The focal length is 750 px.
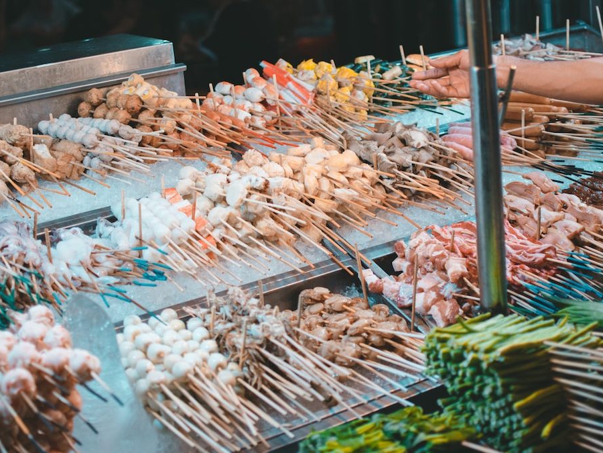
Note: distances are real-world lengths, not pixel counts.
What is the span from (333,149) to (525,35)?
10.8 ft

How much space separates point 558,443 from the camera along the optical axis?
2.41 m

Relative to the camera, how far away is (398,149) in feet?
15.2

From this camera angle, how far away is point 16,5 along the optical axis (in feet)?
26.7

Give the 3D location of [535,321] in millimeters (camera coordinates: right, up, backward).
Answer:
(814, -331, -2593)

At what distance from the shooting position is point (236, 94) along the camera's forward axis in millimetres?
5863

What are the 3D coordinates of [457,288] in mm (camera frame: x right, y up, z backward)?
(721, -287, -3434)

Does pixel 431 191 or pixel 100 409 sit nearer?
pixel 100 409

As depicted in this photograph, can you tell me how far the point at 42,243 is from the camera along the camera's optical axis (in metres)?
3.99

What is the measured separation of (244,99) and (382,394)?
11.1 ft

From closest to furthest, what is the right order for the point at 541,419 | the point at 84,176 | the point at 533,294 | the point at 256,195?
the point at 541,419 < the point at 533,294 < the point at 256,195 < the point at 84,176

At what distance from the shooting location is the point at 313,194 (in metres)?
4.29

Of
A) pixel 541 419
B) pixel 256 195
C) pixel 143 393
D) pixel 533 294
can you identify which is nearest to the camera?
pixel 541 419

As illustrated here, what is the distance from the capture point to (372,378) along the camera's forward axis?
3.10 metres

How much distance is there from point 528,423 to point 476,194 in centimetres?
75

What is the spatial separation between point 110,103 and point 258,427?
316 cm

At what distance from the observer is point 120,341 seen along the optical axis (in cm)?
308

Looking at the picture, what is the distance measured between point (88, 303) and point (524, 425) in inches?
62.6

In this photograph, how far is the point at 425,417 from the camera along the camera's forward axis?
2.59m

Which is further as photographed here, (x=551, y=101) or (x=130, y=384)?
(x=551, y=101)

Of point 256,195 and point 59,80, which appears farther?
point 59,80

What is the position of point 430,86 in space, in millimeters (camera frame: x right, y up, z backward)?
(739, 799, -4274)

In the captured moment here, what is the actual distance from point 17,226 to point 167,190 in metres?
0.87
